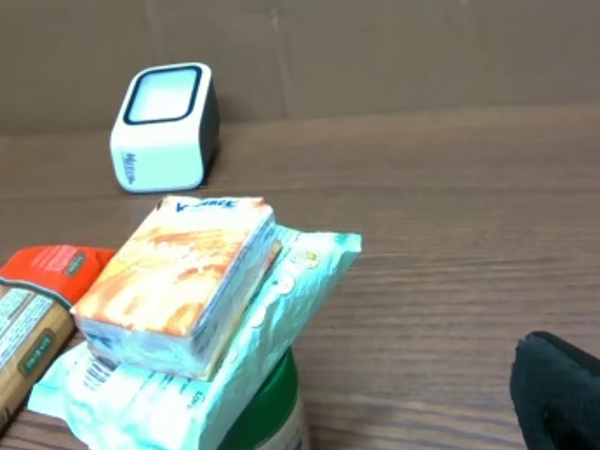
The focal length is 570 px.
Input: If the camera turned away from the packet @ (164,303) by mistake, from which edge of the view would the packet @ (164,303) leave, right or left?
Output: left
Input: From the camera's view, which side of the packet @ (164,303) should I push, right or left, to slide it away from the green-lidded jar?
Output: right
